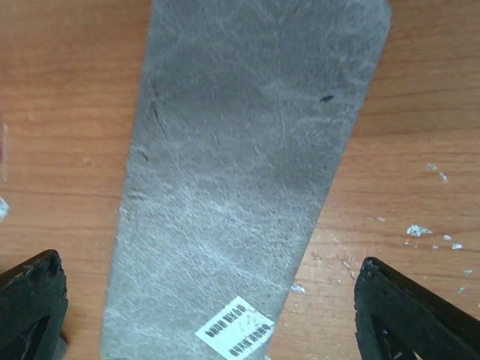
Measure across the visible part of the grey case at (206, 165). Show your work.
Actual size ≈ 6.3 cm
Endpoints: (130, 153), (329, 185)
Apparent size = √((329 − 130)² + (185 − 153)²) = 202 px
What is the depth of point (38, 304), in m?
0.082
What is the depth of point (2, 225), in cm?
17.3
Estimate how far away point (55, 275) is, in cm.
9.1
